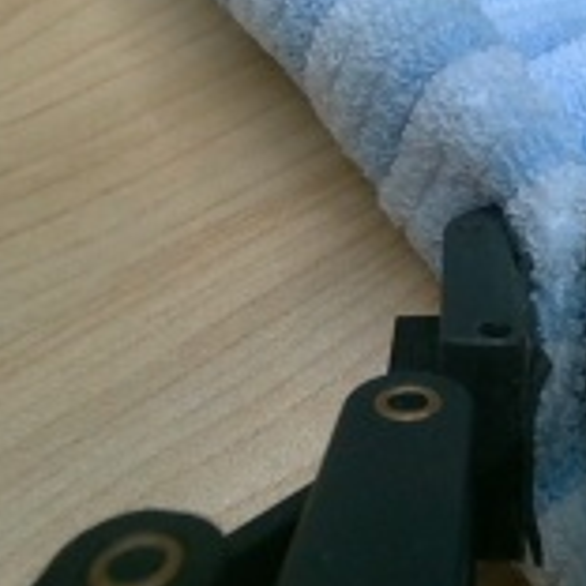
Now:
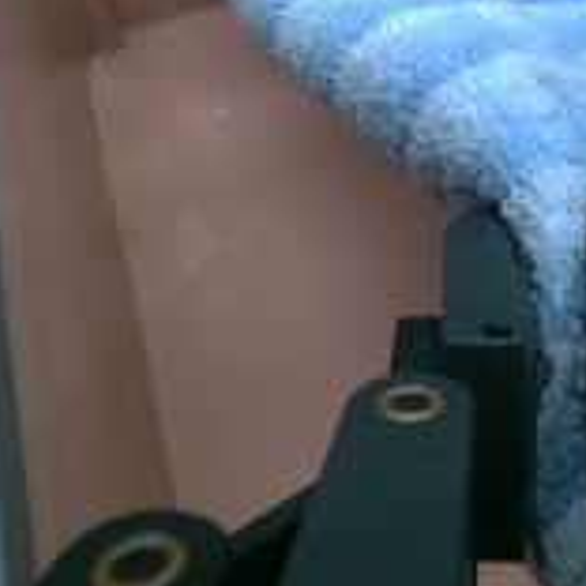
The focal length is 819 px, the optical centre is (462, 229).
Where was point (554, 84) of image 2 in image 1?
moved
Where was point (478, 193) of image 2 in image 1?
moved
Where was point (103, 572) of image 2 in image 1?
on the gripper
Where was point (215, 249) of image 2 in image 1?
out of view
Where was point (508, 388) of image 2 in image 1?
on the gripper
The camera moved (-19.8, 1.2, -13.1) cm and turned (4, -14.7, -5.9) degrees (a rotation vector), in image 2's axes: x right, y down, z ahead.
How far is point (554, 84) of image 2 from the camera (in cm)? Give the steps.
Same point in image 1: it moved, so can't triangulate
Depth by eye ≈ 11.6 cm
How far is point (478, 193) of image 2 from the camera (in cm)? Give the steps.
Same point in image 1: it moved, so can't triangulate
Depth by eye ≈ 10.4 cm
